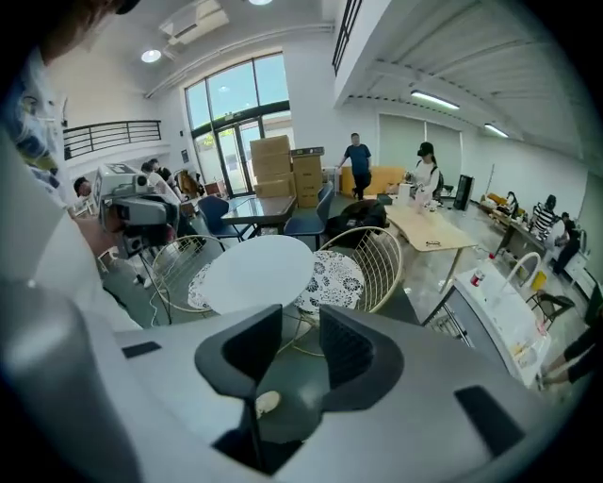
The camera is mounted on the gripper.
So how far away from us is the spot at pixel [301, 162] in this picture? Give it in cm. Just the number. 269
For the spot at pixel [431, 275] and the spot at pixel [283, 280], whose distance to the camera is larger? spot at pixel [431, 275]
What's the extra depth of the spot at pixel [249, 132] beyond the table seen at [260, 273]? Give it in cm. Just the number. 315
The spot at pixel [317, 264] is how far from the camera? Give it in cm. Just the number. 81
